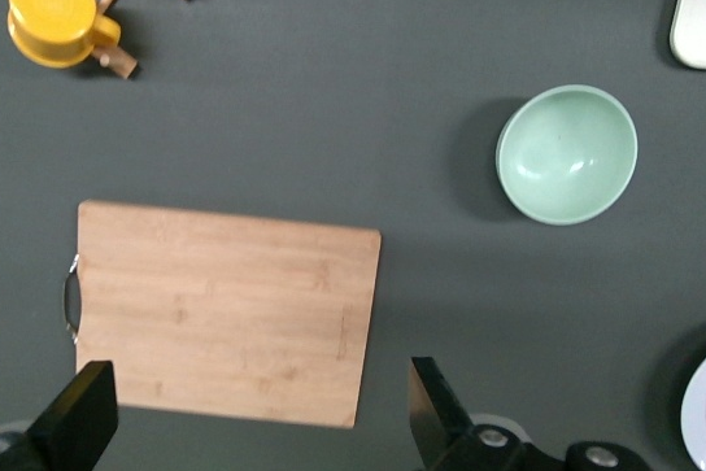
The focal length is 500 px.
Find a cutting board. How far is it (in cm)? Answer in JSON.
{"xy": [230, 315], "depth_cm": 56.9}
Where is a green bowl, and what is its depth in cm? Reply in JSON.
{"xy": [567, 149], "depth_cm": 53.1}
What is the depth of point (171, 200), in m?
0.555
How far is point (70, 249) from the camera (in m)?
0.568
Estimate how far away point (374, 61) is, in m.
0.525
